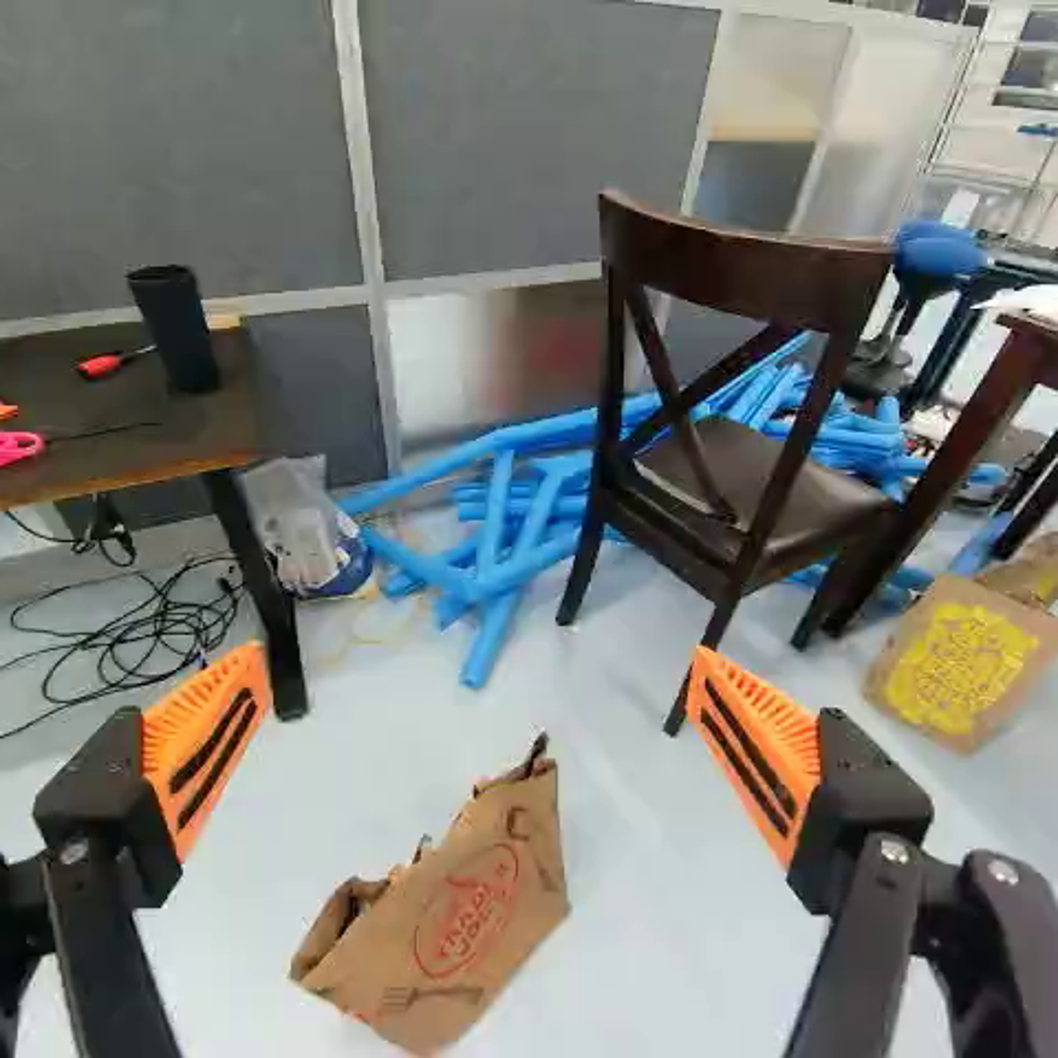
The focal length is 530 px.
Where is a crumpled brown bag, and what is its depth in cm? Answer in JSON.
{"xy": [459, 909], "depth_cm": 69.4}
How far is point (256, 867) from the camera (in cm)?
91.2
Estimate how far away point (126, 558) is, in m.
1.418
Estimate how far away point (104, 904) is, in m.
0.094
